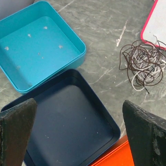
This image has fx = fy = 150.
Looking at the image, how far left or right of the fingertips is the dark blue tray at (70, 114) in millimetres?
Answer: 29 mm left
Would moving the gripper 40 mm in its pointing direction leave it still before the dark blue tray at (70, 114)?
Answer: Yes
